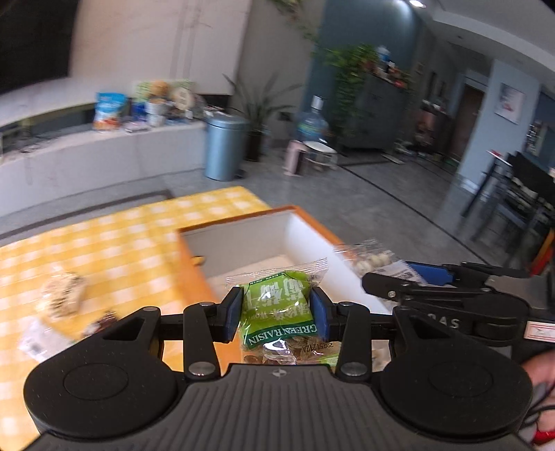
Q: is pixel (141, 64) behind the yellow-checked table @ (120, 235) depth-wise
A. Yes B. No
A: A
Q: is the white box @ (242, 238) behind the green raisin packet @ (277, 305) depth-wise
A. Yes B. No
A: A
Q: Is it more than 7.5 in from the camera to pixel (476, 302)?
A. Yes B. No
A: B
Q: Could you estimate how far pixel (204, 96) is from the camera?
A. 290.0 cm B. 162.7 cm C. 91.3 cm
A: B
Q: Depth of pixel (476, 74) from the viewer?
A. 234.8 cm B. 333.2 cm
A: B
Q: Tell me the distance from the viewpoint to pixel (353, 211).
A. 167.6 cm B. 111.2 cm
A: A
